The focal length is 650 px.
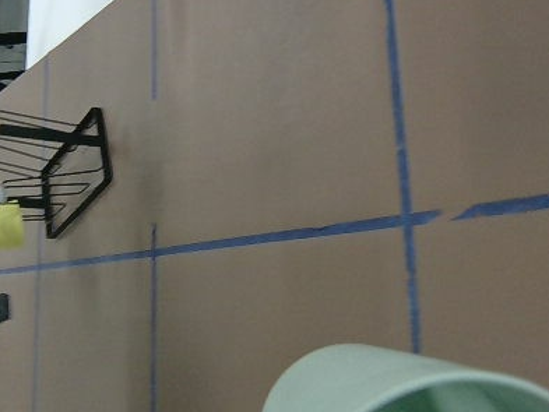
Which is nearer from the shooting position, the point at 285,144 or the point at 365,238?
the point at 365,238

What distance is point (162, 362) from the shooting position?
80.4 cm

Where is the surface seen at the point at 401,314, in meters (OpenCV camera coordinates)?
(0.101, 0.087, 0.536)

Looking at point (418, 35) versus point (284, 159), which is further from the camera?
point (284, 159)

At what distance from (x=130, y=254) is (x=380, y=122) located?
1.487 feet

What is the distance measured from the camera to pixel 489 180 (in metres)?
0.483

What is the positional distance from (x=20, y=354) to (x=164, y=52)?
66.7 cm

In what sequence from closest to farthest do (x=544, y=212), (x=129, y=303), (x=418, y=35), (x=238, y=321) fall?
(x=544, y=212) → (x=418, y=35) → (x=238, y=321) → (x=129, y=303)

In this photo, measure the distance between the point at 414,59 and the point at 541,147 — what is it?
0.434 feet

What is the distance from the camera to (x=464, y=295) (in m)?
0.495

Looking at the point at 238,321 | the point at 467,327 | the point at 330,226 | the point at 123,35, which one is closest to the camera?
the point at 467,327

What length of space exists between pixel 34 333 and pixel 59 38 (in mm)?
644

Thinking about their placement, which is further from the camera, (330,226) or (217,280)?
(217,280)

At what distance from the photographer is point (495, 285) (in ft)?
1.564

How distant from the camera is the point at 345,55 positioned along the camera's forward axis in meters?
0.596

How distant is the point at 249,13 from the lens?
2.327 feet

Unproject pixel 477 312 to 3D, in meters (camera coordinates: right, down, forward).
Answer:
(0.145, 0.076, 0.487)

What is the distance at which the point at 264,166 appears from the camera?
675 mm

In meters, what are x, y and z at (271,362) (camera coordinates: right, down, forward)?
(-0.004, 0.154, 0.653)

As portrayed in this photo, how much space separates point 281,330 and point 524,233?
266 millimetres

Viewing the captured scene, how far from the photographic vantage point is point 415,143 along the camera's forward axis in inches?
20.98

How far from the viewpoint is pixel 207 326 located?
73.9 cm

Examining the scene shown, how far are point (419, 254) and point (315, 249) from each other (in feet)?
0.384
